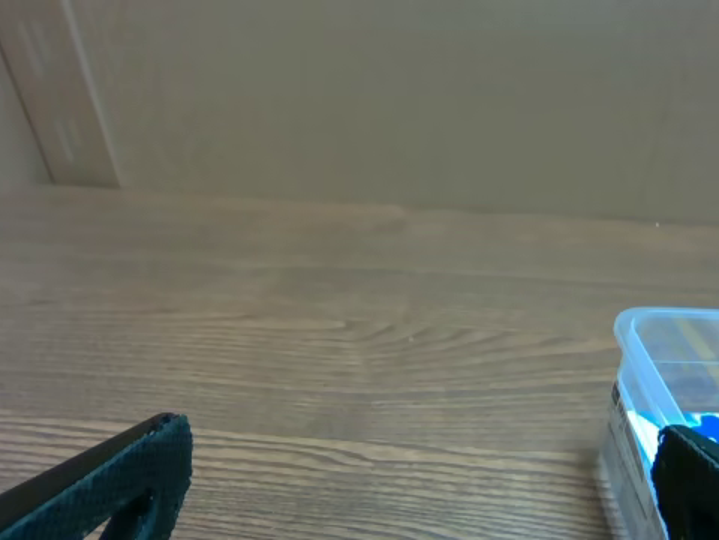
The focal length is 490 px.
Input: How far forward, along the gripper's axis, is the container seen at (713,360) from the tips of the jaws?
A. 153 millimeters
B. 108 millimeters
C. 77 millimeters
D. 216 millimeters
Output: A
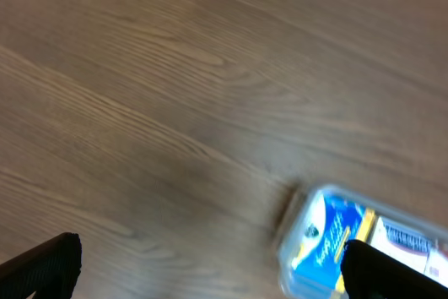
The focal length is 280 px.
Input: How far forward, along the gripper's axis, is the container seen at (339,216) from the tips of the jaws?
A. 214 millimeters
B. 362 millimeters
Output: A
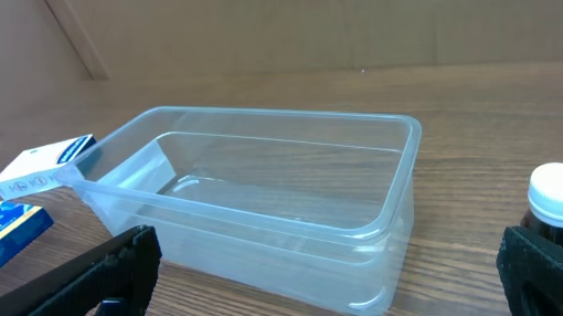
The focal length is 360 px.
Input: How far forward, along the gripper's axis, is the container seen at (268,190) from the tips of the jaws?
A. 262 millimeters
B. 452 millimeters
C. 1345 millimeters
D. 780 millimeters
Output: A
